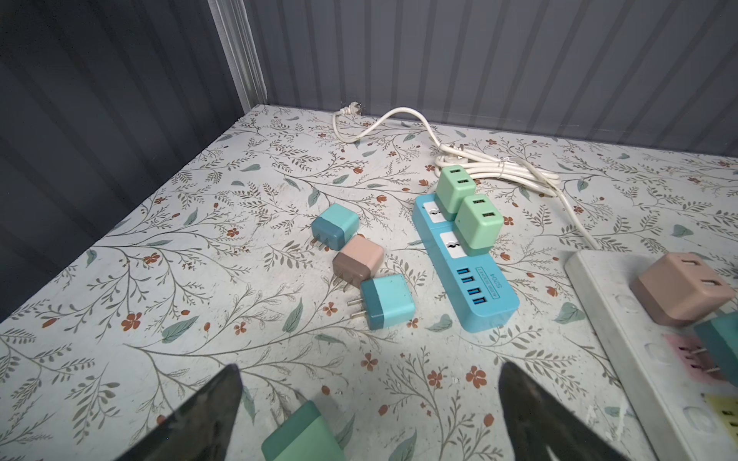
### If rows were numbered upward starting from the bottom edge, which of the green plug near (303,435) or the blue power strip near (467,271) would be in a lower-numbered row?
the green plug

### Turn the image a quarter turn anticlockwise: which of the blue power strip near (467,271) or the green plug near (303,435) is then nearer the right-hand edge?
the green plug

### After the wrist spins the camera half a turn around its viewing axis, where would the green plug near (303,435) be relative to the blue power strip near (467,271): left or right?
right

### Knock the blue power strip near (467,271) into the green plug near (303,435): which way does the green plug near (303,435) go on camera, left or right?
left

